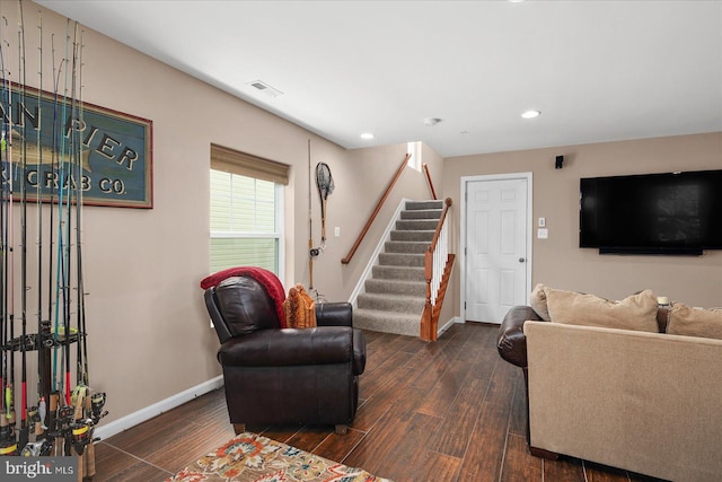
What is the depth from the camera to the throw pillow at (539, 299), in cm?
217.4
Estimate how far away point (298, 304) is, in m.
2.47
